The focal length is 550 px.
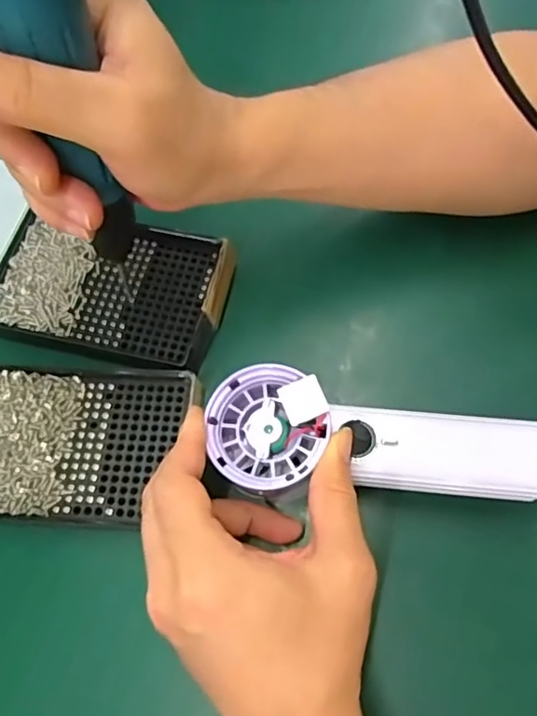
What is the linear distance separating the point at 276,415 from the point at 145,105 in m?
0.15

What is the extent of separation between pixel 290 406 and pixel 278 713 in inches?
5.03

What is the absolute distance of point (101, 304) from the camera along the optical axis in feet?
1.18

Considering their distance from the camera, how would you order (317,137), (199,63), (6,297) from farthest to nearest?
(199,63) → (6,297) → (317,137)

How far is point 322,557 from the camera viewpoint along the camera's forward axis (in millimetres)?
228

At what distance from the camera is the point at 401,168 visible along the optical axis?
0.29 meters

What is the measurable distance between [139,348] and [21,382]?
0.07m

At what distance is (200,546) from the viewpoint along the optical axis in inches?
8.64

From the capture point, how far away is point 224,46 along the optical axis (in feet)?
1.69

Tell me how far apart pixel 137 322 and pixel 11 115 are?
16.7cm

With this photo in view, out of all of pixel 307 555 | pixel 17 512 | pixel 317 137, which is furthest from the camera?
pixel 17 512

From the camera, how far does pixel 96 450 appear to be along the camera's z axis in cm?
32.3

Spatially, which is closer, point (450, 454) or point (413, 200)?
point (450, 454)

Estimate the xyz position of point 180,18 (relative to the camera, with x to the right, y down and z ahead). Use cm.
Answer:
(-7.7, -30.3, 50.6)

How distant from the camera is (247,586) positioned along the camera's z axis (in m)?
0.21

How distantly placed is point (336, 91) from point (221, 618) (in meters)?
0.23

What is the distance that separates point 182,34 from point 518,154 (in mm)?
365

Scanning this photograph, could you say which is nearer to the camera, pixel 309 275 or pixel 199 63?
pixel 309 275

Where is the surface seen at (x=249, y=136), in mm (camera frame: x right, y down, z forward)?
(-8, -99, 252)

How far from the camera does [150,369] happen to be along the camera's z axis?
33.6 cm

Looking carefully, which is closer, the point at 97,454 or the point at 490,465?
the point at 490,465

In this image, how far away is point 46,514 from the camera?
31.1 cm

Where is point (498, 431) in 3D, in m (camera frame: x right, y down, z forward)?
(0.118, 0.038, 0.275)
